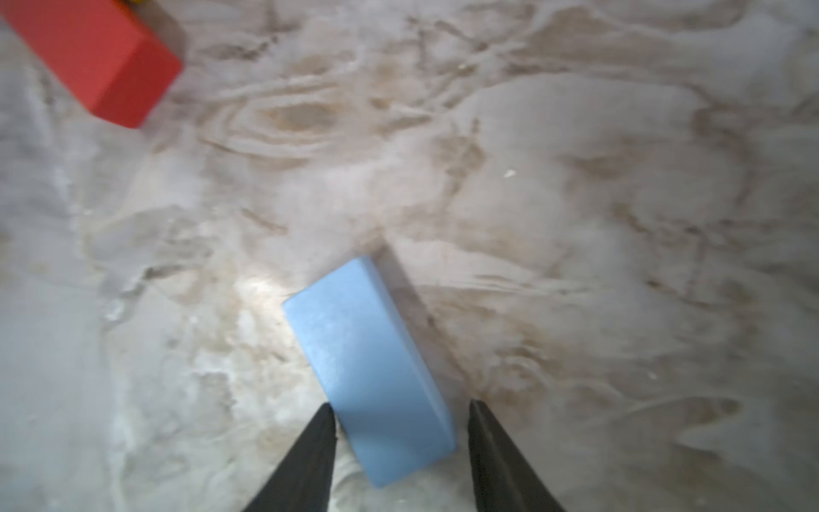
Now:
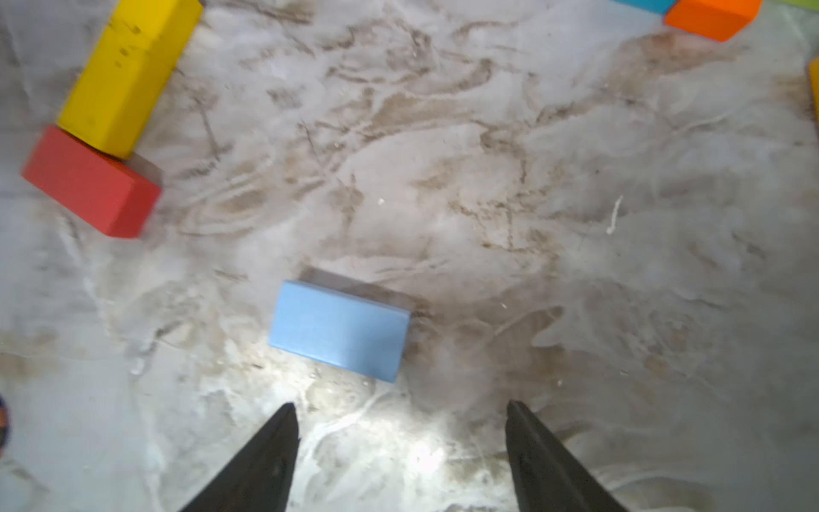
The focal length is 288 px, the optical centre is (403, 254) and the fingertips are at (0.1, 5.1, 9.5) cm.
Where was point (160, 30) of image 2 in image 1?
out of view
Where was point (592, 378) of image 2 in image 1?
[749, 507]
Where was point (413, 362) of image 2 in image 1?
[500, 415]
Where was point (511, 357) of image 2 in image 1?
[642, 448]
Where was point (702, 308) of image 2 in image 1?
out of view
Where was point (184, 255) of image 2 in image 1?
[201, 174]
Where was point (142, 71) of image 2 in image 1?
out of view
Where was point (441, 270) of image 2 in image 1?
[575, 300]
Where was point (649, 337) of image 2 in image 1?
out of view
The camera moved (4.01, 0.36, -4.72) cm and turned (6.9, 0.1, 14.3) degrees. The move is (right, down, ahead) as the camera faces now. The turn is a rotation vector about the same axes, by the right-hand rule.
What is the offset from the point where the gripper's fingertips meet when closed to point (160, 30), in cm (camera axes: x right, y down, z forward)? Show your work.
Same point in image 1: out of view, so can't triangulate
Depth ≈ 14.5 cm
Right of the camera ≈ -12.3 cm
Down from the camera ≈ -10.6 cm
Offset = (right, down, depth) - fingertips = (-12.3, -10.6, 14.5) - (0.1, 5.1, 9.5) = (-12.4, -15.7, 5.0) cm
If I closed now, would that point be between the fingertips? no
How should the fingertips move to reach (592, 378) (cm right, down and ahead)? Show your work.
Same point in image 1: (749, 507)
Lens distortion: small
With the camera's turn undone = (749, 507) rotated by (-6.9, -0.1, -14.3) degrees = (845, 466)
Parallax in x = 845 - 592 = 253 px
Pixels from centre = 845 - 403 = 442 px
Depth = (focal length · move right - pixels from centre · move ahead) / parallax = (288 · 4.01 - 442 · (-4.72)) / 253 = (1154.88 - (-2086.24)) / 253 = 3241.12 / 253 = 12.8 cm
Right of the camera ≈ 8.4 cm
Down from the camera ≈ 5.1 cm
Offset = (right, down, depth) - fingertips = (8.4, 5.1, 12.8) - (0.1, 5.1, 9.5) = (8.3, 0.0, 3.3) cm
If I closed now, would that point be between the fingertips? no
